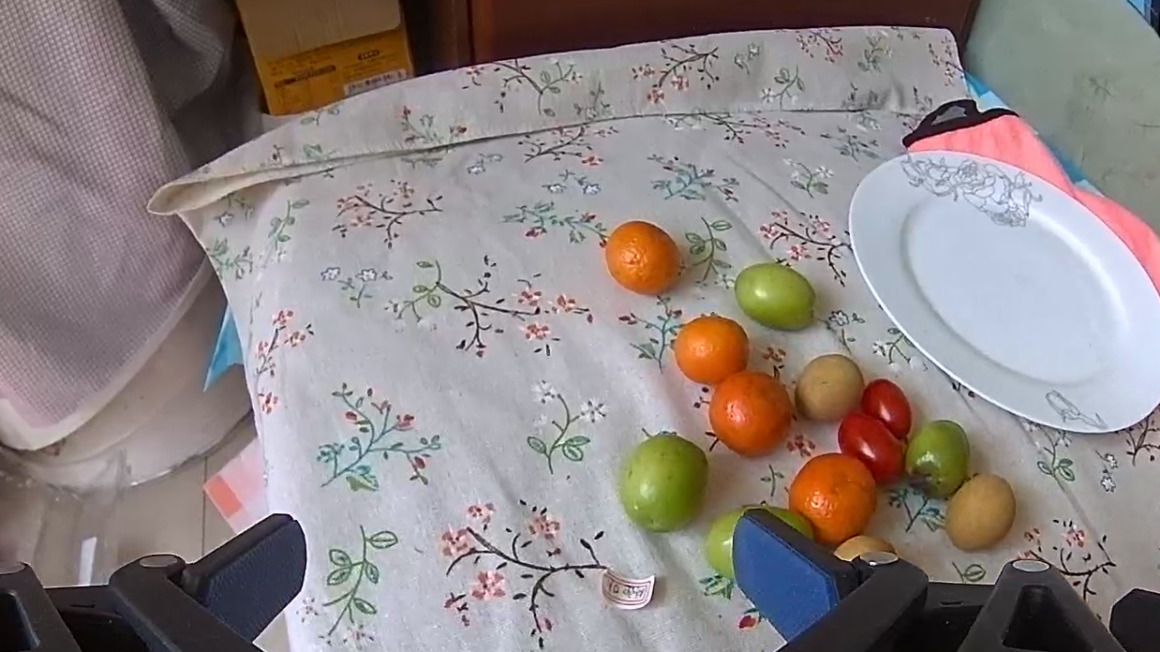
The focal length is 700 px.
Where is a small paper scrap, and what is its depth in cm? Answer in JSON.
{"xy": [629, 594], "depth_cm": 22.1}
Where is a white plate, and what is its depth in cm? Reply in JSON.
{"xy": [1003, 281], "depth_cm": 30.6}
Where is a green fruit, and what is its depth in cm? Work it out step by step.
Position in the image: (661, 483)
Endpoints: (646, 530), (677, 435)
Span in pixels = √((677 - 646)² + (530 - 435)²) = 100 px
Actual span ≈ 3.3 cm
Distance from the camera = focal length · actual span / span in pixels = 700 · 3.3 / 100 = 23.1 cm
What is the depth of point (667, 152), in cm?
38.6
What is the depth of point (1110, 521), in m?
0.219
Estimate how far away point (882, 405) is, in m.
0.250
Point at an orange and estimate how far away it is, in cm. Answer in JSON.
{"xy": [832, 492], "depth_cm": 21.5}
